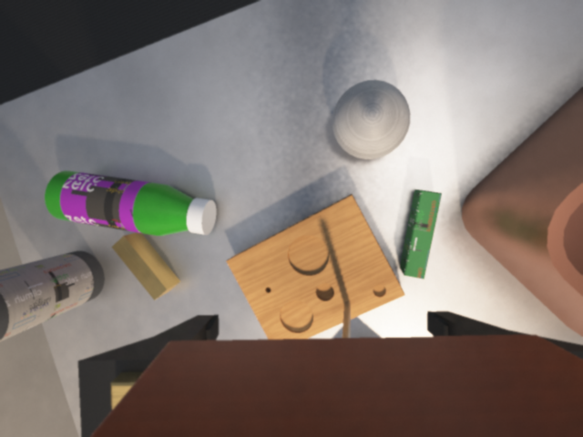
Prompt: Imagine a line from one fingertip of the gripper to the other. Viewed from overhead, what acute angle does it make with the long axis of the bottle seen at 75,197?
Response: 8°

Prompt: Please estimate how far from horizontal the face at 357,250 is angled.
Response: 0°

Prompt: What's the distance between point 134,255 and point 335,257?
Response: 0.179 m

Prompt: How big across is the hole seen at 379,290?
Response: 0.010 m

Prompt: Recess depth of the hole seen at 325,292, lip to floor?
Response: 0.007 m

